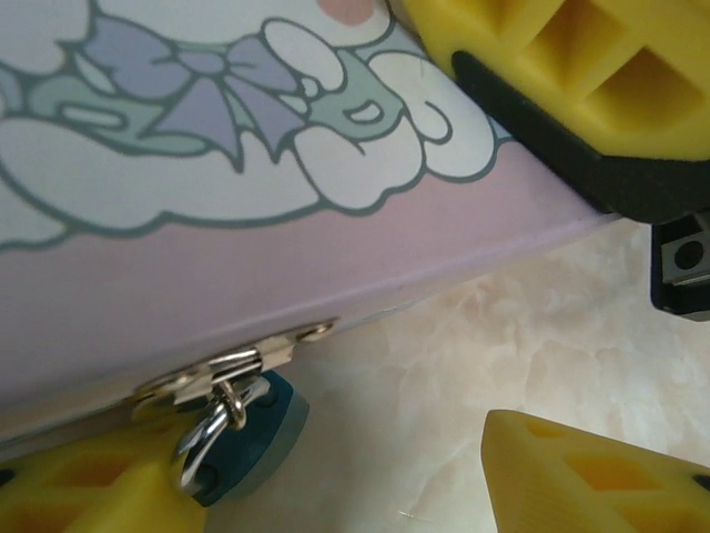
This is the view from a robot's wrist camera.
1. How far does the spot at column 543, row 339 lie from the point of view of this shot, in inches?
It's roughly 6.5 inches from the lens.
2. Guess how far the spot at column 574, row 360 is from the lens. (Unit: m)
0.171 meters or so.
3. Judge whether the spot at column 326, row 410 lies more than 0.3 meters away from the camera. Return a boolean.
false
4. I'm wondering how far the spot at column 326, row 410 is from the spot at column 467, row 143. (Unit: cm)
Best guess: 8.1 centimeters.
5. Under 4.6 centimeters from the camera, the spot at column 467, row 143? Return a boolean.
false
